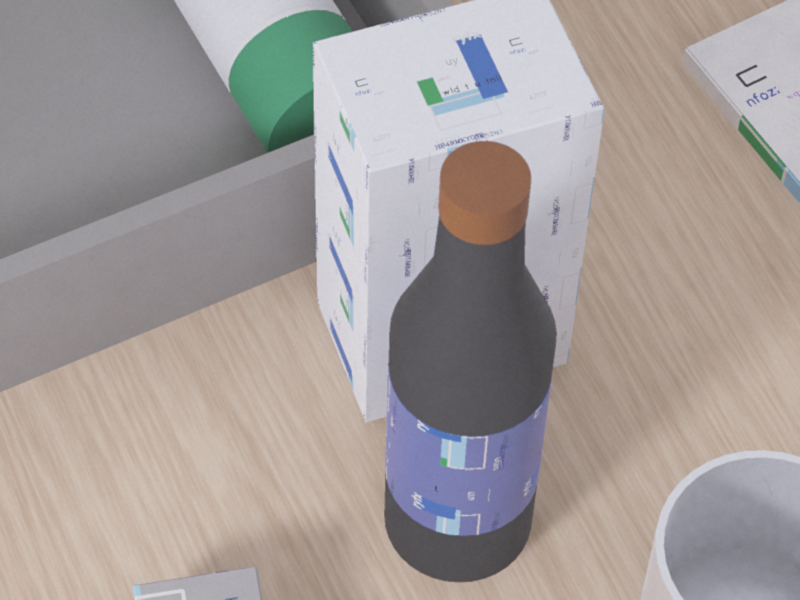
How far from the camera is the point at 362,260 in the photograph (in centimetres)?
91.6

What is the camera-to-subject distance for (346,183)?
90.5 centimetres

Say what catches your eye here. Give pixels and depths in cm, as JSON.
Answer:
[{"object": "bottle", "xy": [469, 378], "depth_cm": 84.4}]

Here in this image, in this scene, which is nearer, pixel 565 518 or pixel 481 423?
pixel 481 423

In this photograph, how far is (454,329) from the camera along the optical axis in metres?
0.83

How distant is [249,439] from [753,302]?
225 millimetres

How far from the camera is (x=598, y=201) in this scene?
3.512 feet

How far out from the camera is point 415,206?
0.89 meters

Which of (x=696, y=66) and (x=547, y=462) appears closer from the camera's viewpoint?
(x=547, y=462)

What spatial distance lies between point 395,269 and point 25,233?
0.21 meters

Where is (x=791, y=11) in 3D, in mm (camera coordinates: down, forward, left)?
(-133, 1119, -181)

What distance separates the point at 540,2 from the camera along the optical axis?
0.90 metres

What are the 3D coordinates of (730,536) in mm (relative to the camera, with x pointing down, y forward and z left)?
(94, 963, -131)

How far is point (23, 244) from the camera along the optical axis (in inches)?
41.26

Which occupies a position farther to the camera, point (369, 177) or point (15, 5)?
point (15, 5)

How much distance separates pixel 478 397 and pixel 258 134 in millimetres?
242

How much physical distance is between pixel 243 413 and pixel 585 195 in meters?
0.18

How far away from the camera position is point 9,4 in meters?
1.12
